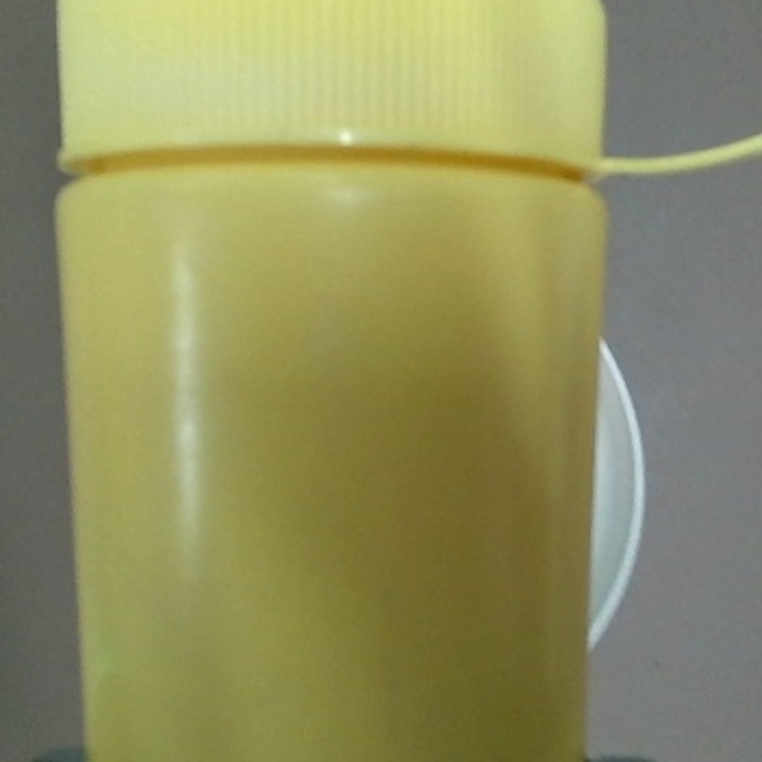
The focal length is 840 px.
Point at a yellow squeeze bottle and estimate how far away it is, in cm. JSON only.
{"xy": [333, 220], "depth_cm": 7.1}
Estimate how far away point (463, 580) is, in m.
0.079
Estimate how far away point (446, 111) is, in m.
0.073
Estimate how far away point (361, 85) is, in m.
0.071
